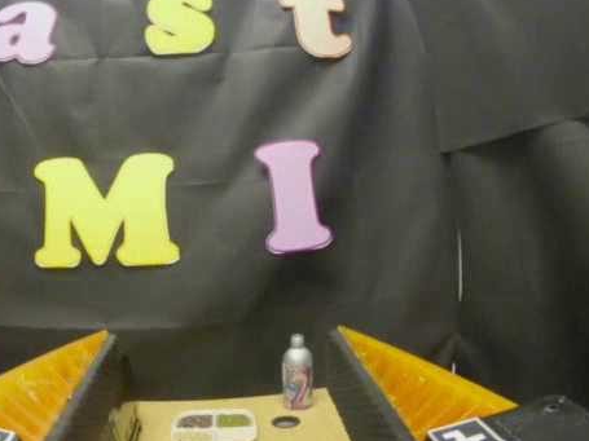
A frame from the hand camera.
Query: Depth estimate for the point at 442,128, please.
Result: ~1.035 m
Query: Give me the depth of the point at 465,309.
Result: ~0.989 m
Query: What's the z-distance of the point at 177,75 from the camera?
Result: ~0.953 m
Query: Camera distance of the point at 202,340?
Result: ~0.932 m
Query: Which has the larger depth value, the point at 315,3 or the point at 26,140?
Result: the point at 315,3
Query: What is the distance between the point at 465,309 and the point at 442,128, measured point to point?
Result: ~0.529 m
